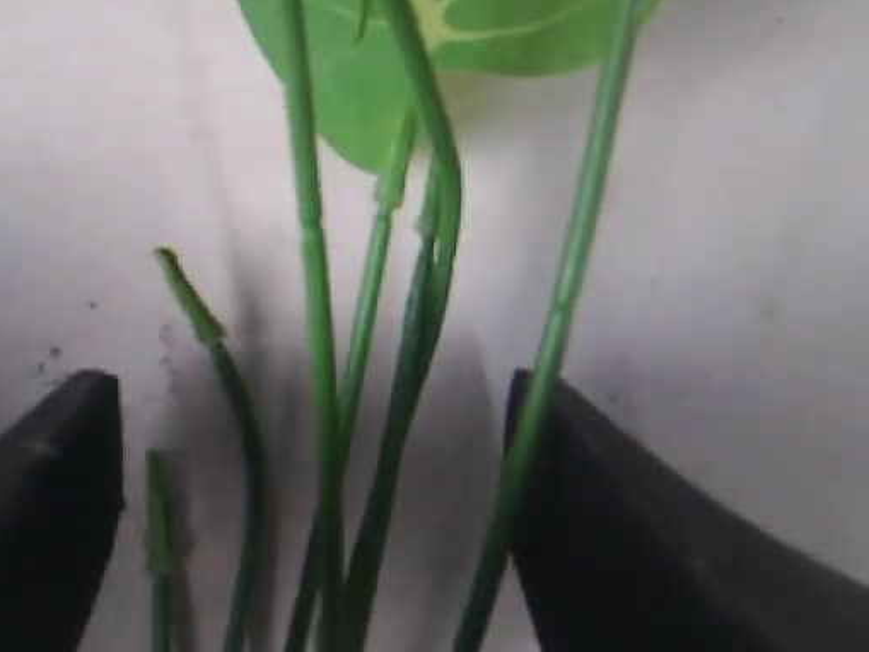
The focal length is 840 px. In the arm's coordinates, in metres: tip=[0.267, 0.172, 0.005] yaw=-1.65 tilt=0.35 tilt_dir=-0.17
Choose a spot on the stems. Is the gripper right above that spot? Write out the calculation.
Stems: pixel (320, 345)
Spot straight below the gripper: (311, 398)
Offset right in the image ≈ 0.001 m
Offset up in the image ≈ 0.009 m
Image right, in the arm's axes = (cos(yaw), sin(yaw)) = (cos(-1.65), sin(-1.65)) = (-0.079, -0.997)
Image up, in the arm's axes = (-sin(yaw), cos(yaw)) = (0.997, -0.079)
Move = offset right × image right + offset up × image up = 0.001 × (-0.079, -0.997) + 0.009 × (0.997, -0.079) = (0.009, -0.002) m
Target = tip + move = (0.267, 0.172) + (0.009, -0.002) = (0.276, 0.170) m
Distance to move = √(0.009² + (-0.002)²) = 0.009 m
Lined up (within 0.02 m)? 0.009 < 0.02, so yes
